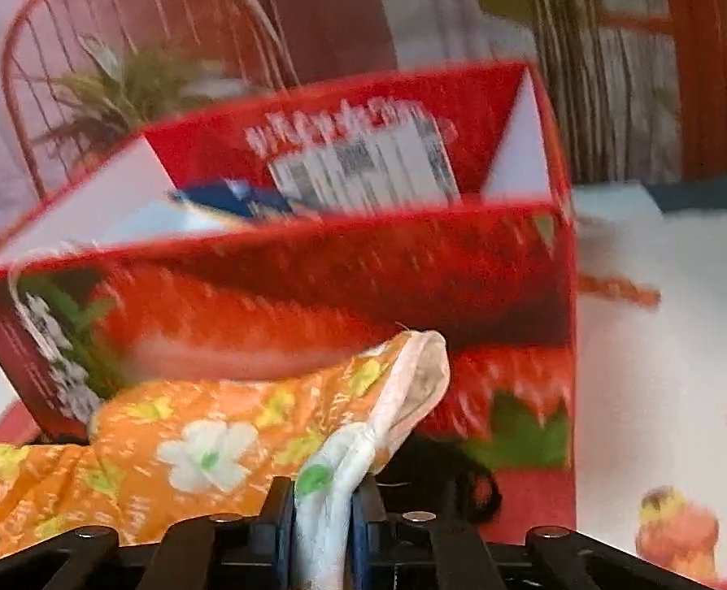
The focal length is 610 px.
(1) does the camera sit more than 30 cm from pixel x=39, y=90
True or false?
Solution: True
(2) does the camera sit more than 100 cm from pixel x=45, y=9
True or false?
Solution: False
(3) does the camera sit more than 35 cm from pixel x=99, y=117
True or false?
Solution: True
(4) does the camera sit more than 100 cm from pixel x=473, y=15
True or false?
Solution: False
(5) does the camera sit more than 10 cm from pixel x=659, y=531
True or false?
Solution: True
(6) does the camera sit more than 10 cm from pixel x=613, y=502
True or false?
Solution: True
